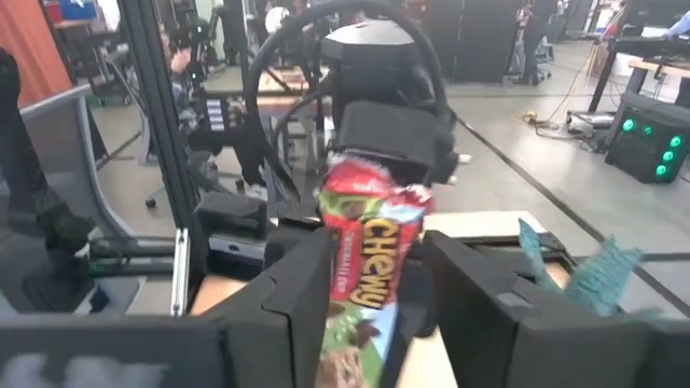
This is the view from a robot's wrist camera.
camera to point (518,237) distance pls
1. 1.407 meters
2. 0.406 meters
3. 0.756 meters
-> 3
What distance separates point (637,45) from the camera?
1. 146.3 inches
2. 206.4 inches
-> 1
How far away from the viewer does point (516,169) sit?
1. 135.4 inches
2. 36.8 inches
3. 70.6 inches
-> 1
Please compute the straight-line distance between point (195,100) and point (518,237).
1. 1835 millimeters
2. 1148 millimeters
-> 1
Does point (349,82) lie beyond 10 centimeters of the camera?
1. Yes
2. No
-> 1
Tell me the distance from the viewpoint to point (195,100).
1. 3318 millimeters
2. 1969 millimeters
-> 2
